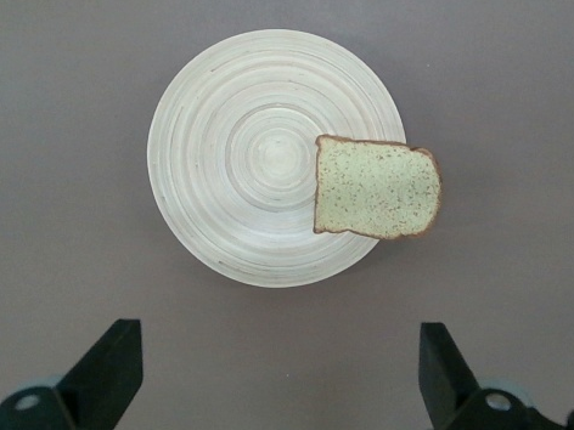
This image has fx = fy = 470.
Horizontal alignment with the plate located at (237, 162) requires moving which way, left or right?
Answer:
left
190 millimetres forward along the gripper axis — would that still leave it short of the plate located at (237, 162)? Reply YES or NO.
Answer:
YES
